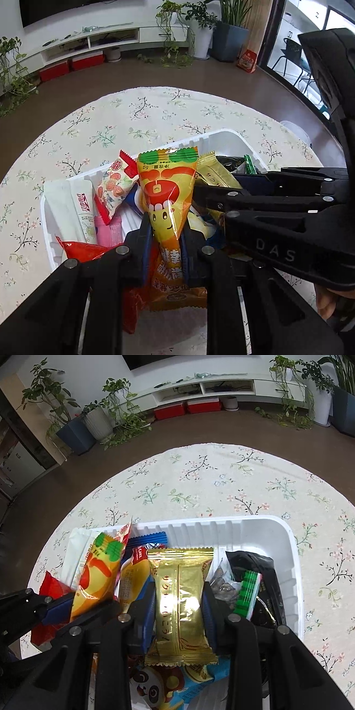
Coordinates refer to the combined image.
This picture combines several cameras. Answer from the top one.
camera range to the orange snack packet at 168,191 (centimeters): 10.3
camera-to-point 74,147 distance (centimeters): 19.8
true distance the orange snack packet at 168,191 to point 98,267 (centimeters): 6.0
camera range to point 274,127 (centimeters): 29.9
